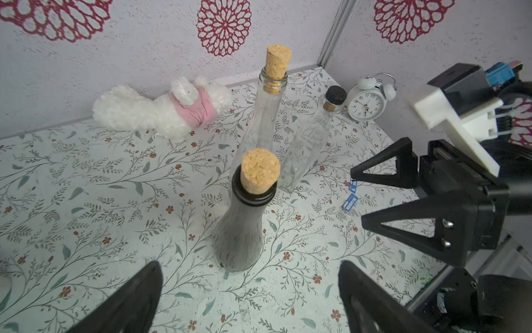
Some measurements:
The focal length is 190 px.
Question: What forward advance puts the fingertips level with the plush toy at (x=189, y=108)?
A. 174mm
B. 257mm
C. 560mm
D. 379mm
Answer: D

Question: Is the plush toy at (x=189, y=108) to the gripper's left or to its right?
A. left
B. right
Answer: A

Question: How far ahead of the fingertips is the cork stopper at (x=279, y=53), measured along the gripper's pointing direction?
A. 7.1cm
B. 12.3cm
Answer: B

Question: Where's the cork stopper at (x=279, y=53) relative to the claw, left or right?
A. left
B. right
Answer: B

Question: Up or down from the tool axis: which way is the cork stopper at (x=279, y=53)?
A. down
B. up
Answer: B

